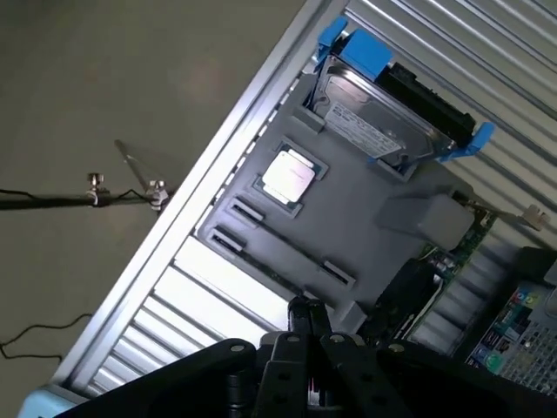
<question>How long would a straight line from the grey holder at (357, 221) to the grey drive at (382, 118) be?
A: 14 cm B: 29 cm</question>
<answer>A</answer>
<question>Find how much deeper the grey holder at (357, 221) is than the grey drive at (382, 118) in this image.
A: 26 cm B: 56 cm C: 119 cm D: 12 cm</question>
<answer>D</answer>
<question>How far is the point at (36, 270) from me, looking through this camera?
A: 123 cm B: 206 cm C: 74 cm</question>
<answer>A</answer>
